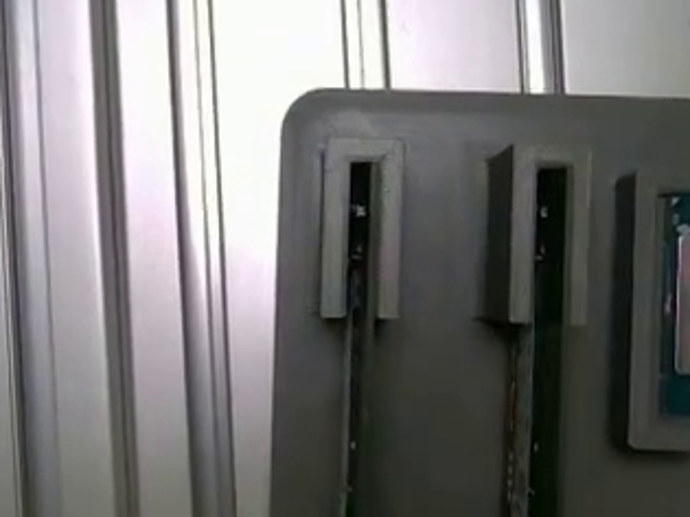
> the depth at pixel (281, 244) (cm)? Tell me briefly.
Along the camera's viewing axis, pixel (281, 244) is 19.1 centimeters out.
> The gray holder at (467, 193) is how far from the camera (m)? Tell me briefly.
The gray holder at (467, 193) appears at a camera distance of 0.191 meters.
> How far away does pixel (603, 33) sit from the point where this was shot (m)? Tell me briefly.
The z-distance from the camera to pixel (603, 33) is 0.201 meters.
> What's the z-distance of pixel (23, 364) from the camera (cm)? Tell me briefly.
The distance between the lens and pixel (23, 364) is 19.4 centimeters.
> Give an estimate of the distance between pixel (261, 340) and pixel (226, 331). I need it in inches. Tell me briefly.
The straight-line distance between pixel (261, 340) and pixel (226, 331) is 0.3 inches.
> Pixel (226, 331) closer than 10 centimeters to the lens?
nope
